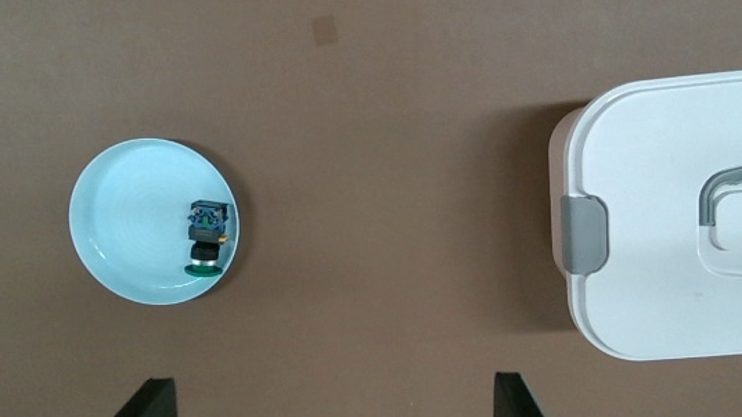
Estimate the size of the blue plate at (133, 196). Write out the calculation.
Actual span ~ 18.2 cm
Edge pixels: (69, 221), (238, 221)
Apparent span = 238 - 69 = 169 px
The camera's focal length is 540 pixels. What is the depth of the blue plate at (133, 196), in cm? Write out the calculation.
Depth = focal length * actual span / apparent span = 540 * 18.2 / 169 = 58.2 cm
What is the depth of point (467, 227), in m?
0.59
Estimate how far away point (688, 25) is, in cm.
55.8
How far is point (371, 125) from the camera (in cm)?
57.7
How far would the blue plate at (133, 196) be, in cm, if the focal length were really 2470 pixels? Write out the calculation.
Depth = focal length * actual span / apparent span = 2470 * 18.2 / 169 = 266.0 cm
